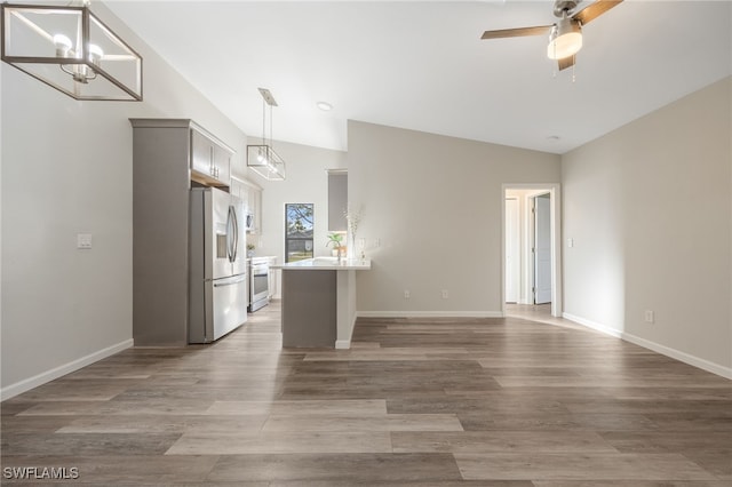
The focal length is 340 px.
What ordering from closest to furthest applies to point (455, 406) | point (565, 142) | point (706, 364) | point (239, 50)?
point (455, 406) < point (706, 364) < point (239, 50) < point (565, 142)

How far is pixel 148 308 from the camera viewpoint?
3619 millimetres

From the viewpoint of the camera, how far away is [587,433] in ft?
6.32

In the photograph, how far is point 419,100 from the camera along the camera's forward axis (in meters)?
4.14

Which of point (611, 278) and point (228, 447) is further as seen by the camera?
point (611, 278)

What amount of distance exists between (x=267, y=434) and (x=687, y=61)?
4.07 m

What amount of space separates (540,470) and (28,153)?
391 centimetres

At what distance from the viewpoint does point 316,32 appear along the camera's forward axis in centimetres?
305

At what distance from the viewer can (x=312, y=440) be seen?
1.86 meters

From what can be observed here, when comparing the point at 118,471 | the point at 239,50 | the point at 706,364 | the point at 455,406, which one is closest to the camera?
the point at 118,471

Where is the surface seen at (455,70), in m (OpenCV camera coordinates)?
(0.89, -1.72, 3.33)

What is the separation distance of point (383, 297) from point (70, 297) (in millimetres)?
3657

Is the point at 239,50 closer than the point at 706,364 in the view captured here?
No

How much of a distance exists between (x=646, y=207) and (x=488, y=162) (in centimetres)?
213

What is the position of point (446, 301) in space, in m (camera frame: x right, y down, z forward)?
(1.24, 0.89, 5.17)

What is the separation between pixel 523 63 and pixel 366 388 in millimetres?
3115

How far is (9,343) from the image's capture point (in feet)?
7.83

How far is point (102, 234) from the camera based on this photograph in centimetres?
322

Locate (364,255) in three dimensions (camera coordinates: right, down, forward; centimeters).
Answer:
(-3, 18, 514)

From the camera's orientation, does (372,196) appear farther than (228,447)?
Yes

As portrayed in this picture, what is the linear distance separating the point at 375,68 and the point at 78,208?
3.10 meters

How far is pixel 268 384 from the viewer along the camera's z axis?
8.63 feet

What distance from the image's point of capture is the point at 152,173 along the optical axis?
3643 mm
